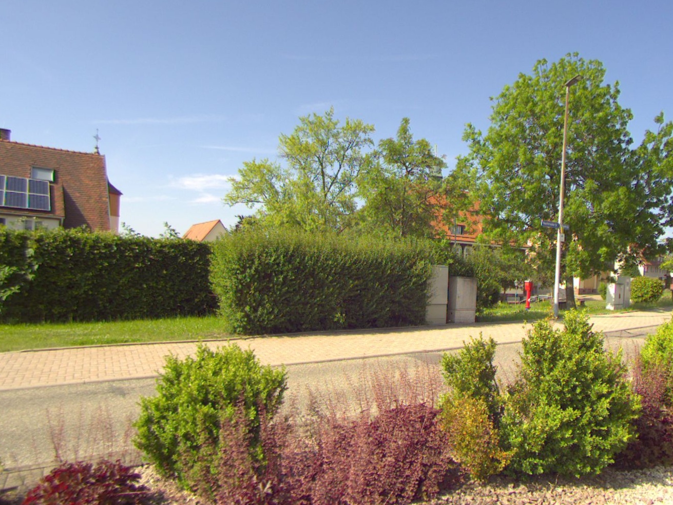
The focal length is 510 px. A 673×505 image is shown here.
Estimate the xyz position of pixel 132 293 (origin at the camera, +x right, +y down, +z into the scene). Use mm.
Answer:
(-5350, 1041, 13653)

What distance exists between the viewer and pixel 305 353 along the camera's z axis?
29.0 feet

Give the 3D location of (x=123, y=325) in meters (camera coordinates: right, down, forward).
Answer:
(-4.51, 1.50, 11.04)

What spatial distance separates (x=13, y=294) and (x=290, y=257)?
6.82 m

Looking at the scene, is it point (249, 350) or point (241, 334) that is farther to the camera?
point (241, 334)

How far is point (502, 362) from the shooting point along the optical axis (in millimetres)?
8247

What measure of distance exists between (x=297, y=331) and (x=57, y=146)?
28.5 m

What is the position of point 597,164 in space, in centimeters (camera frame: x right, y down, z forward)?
(1097, -353, 2063)

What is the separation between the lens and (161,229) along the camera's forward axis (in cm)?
1515

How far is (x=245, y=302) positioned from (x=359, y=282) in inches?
105

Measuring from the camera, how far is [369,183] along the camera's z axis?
13.2 metres

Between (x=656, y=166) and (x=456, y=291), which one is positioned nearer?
(x=456, y=291)

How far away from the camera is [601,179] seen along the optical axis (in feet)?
71.3

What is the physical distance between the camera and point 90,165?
32.9m

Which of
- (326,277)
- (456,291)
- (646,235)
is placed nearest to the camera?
(326,277)

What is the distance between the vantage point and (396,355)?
8.91 m

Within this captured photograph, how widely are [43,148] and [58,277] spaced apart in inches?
911

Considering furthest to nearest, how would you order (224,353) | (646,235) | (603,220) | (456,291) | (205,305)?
1. (646,235)
2. (603,220)
3. (205,305)
4. (456,291)
5. (224,353)

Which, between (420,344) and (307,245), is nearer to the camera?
(420,344)

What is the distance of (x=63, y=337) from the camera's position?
9344 mm

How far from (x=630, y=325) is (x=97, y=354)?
13800 millimetres

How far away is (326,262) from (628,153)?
19583mm

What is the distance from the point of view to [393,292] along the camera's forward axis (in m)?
12.1
